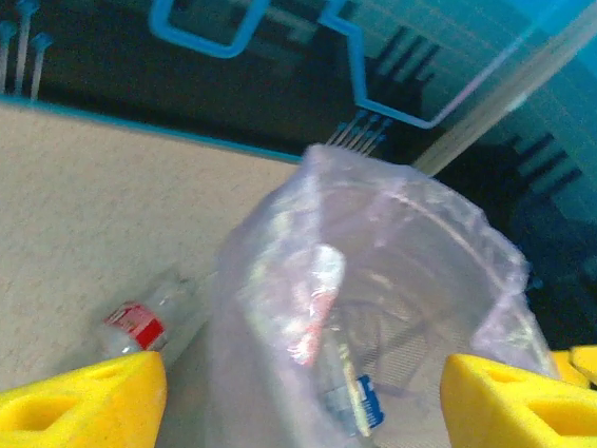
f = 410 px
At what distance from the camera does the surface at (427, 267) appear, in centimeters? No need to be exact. about 38 cm
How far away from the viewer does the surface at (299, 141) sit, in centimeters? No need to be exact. about 80 cm
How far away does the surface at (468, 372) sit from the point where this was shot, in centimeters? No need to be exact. about 8 cm
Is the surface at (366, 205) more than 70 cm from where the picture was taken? no
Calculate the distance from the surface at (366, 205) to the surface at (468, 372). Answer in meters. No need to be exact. about 0.26 m
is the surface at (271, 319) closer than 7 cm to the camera no
